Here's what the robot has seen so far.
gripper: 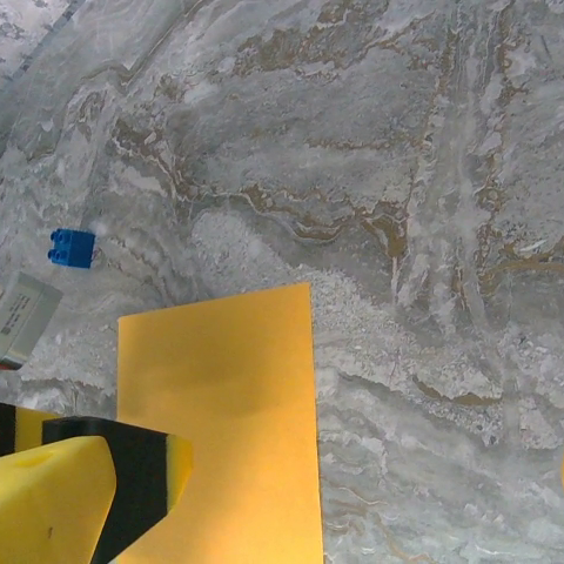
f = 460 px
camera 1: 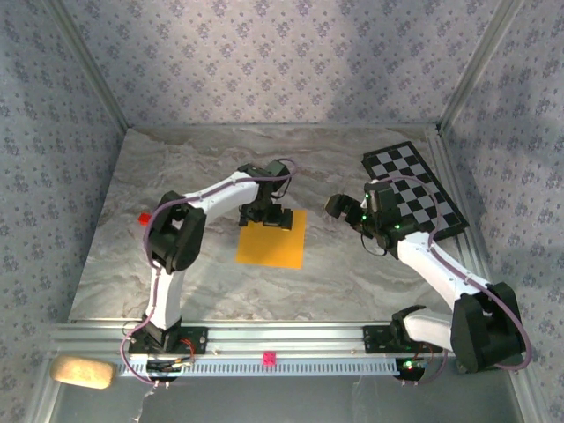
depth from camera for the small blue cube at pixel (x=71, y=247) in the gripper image Its depth is about 388 mm.
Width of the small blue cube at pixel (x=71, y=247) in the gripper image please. Maybe 34 mm.
